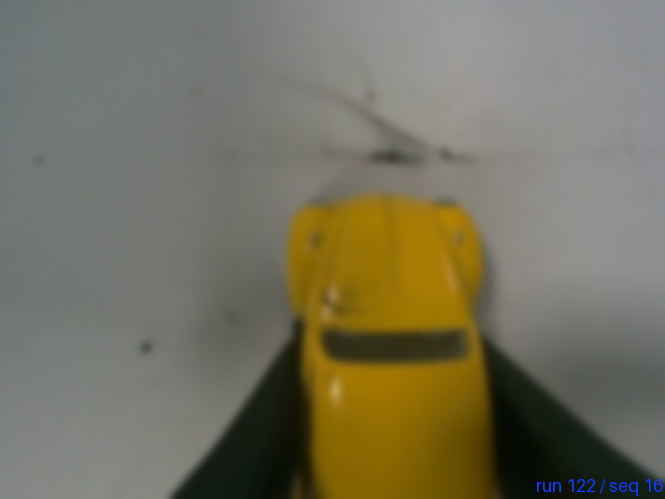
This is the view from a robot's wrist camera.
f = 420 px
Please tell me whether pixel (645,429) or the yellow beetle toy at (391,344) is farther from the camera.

Pixel (645,429)

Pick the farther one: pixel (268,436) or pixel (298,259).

Pixel (298,259)

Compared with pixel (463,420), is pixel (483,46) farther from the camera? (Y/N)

Y

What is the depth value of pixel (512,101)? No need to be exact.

Roughly 131 mm

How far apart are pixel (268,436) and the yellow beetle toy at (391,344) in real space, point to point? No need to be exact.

Roughly 29 mm

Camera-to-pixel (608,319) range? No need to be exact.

Roughly 120 mm

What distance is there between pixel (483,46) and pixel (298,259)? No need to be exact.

Roughly 97 mm

